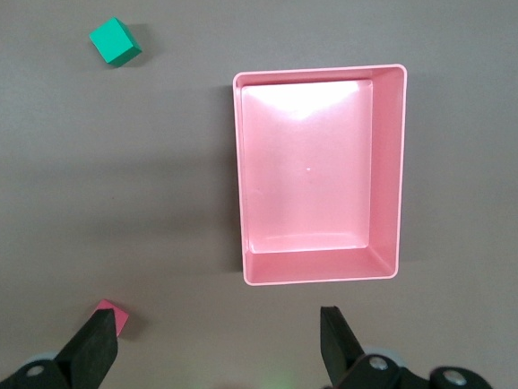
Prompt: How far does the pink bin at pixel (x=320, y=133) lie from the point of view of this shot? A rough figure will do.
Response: I'd estimate 59 cm.

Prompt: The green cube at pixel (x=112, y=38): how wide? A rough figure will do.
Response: I'd say 5 cm.

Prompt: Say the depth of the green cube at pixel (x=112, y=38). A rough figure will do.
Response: Somewhere near 51 cm.

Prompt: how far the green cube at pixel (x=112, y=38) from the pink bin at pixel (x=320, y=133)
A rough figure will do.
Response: Estimated: 36 cm.

